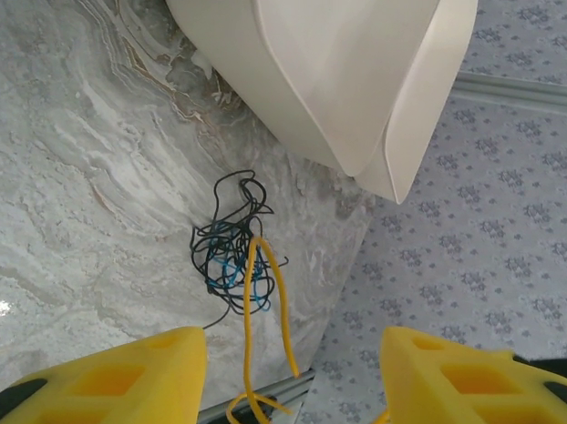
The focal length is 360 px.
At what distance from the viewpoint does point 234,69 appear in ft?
0.702

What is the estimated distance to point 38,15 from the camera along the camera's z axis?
15.3 cm

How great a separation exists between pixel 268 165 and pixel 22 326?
226 millimetres

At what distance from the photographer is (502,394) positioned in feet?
0.197

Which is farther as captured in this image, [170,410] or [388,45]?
[388,45]

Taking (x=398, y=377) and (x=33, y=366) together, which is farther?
(x=33, y=366)

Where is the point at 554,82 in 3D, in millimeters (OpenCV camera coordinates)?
(551, -264, 711)

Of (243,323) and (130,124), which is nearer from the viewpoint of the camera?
(130,124)

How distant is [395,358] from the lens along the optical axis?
8.2cm

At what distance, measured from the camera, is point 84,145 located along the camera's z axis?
7.40 inches

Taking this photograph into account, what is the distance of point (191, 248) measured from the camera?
28.8 centimetres

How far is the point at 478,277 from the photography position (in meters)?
0.713

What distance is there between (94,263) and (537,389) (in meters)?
0.223

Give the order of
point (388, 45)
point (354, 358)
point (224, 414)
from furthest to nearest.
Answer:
point (354, 358), point (224, 414), point (388, 45)

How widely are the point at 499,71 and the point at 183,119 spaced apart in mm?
769

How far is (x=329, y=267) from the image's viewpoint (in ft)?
2.012

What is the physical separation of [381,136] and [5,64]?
0.318 m

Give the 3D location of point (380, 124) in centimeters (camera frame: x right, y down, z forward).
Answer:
(9.8, -8.9, 35.8)

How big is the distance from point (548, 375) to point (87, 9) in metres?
0.216

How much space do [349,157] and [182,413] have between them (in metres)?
0.304

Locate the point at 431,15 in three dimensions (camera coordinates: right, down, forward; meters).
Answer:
(0.156, -0.206, 0.370)

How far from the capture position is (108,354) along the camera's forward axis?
0.074m

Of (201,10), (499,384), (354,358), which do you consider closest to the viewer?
(499,384)
